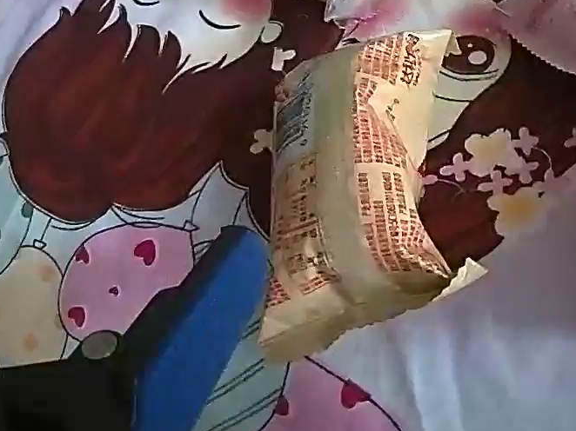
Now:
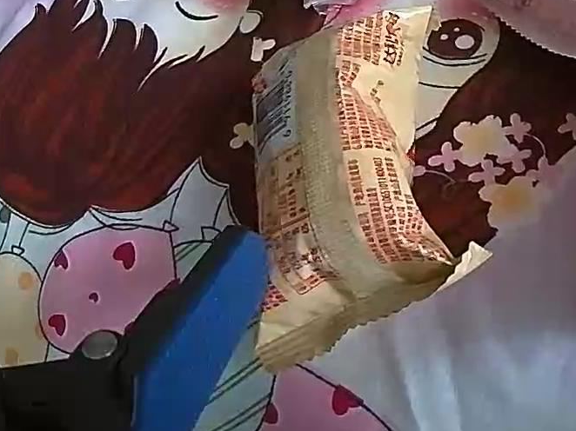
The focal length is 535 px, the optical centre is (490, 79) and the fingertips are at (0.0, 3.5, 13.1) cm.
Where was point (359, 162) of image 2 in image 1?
[368, 175]
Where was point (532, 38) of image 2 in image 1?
[542, 56]
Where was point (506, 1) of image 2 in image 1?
[519, 19]
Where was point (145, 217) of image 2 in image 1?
[167, 216]
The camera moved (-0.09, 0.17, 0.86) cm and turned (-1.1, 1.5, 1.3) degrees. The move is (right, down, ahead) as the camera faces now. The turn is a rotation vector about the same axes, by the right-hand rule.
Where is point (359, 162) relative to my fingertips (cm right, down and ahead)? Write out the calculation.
In image 1: (368, 175)
Lens distortion: small
Without the rotation = (368, 175) rotated by (1.1, -1.5, -1.3) degrees = (356, 168)
Shift in y = 168 - 162 = 6 px, too small to triangulate
Depth ≈ 11.8 cm
Right of the camera = (x - centre x) · depth / focal length = (359 - 490) · 11.8 / 535 = -2.9 cm
Down from the camera = (y - centre y) · depth / focal length = (162 - 79) · 11.8 / 535 = 1.8 cm
Offset = (right, down, depth) - fingertips = (-2.9, 1.8, 11.8) - (0.0, 3.5, 13.1) = (-2.9, -1.7, -1.3) cm
Between the fingers? no
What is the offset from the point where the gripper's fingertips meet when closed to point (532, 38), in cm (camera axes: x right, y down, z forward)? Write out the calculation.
In image 1: (542, 56)
Lens distortion: small
Without the rotation = (542, 56) rotated by (1.1, -1.5, -1.3) degrees = (527, 45)
Shift in y = 45 - 38 = 7 px, too small to triangulate
Depth ≈ 17.4 cm
Right of the camera = (x - centre x) · depth / focal length = (532 - 490) · 17.4 / 535 = 1.4 cm
Down from the camera = (y - centre y) · depth / focal length = (38 - 79) · 17.4 / 535 = -1.3 cm
Offset = (right, down, depth) - fingertips = (1.4, -1.3, 17.4) - (0.0, 3.5, 13.1) = (1.4, -4.8, 4.3) cm
Between the fingers? no
